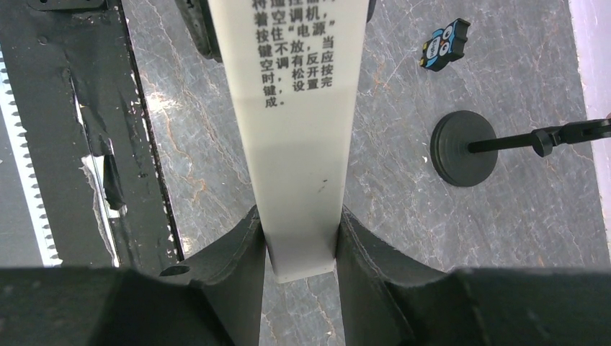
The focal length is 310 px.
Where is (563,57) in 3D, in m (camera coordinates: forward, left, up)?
(0.537, -0.451, 0.202)

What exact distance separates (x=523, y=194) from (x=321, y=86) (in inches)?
22.51

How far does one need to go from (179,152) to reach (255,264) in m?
0.30

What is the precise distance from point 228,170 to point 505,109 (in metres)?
0.45

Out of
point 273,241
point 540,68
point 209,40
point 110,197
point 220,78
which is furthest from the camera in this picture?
point 540,68

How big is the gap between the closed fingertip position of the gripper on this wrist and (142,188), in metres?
0.27

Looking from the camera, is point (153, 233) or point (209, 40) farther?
point (153, 233)

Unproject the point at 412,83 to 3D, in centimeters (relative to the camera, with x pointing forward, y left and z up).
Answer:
(45.1, -15.8, 13.0)

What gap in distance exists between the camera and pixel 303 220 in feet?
0.35

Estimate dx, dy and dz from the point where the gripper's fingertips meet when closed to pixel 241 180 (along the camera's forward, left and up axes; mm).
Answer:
(233, 76, 9)

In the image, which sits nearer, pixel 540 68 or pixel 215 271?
pixel 215 271

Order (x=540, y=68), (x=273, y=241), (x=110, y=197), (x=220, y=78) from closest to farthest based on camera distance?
(x=273, y=241), (x=110, y=197), (x=220, y=78), (x=540, y=68)

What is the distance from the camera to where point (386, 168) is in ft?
1.44

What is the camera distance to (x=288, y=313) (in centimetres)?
39.8

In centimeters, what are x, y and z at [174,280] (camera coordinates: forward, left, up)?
(6.3, 2.6, -2.2)

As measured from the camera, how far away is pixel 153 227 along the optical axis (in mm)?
353

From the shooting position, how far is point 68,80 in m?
0.33

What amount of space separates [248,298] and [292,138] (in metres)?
0.05

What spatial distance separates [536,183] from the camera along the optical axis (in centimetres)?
51.9

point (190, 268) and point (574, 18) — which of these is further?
point (574, 18)

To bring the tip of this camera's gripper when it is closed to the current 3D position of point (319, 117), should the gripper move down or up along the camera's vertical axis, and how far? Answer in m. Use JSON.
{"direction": "up", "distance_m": 0.031}

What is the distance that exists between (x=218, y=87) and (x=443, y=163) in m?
0.33

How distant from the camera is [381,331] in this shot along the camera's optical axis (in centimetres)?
6.3

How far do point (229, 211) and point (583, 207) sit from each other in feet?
2.01

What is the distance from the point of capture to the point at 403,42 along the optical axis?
0.45 m

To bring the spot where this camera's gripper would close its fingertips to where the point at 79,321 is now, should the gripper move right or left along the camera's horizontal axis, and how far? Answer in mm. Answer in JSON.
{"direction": "left", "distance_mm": 21}

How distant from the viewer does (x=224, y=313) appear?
65 millimetres
